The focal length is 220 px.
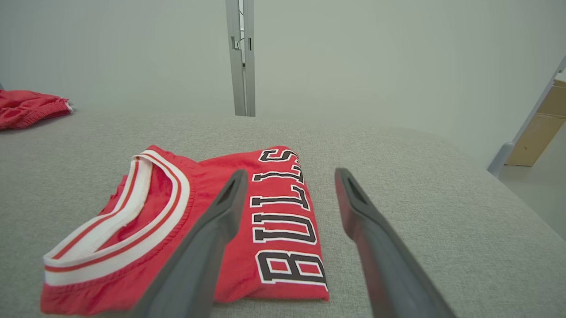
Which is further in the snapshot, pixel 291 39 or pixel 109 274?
pixel 291 39

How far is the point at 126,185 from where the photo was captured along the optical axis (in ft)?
0.733

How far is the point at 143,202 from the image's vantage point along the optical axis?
0.215 m

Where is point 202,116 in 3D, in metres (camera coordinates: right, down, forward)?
(-0.171, -0.090, 0.465)

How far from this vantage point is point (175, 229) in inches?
7.36

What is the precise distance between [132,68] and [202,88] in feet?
0.817

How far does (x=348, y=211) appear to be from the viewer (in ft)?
0.275

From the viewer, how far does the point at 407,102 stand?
73.4 cm

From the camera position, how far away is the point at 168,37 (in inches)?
26.82

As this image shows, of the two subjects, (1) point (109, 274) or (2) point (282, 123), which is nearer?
(1) point (109, 274)

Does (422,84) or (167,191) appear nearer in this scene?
(167,191)

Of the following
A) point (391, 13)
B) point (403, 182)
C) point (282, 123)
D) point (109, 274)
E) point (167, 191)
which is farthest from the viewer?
point (391, 13)

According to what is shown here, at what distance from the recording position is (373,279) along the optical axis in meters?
0.064

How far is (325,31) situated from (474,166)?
523 millimetres

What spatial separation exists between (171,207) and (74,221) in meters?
0.124

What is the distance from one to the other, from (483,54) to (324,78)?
19.07 inches

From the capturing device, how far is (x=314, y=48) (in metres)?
0.671

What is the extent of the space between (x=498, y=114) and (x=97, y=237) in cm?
107.5

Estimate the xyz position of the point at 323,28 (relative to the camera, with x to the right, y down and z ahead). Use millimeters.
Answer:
(122, -385, 642)

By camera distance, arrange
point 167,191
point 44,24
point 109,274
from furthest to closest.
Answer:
point 44,24 → point 167,191 → point 109,274

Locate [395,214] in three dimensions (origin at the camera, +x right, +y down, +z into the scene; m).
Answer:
(0.133, 0.067, 0.256)

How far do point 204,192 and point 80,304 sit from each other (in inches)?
4.66

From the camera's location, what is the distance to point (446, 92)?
2.325ft
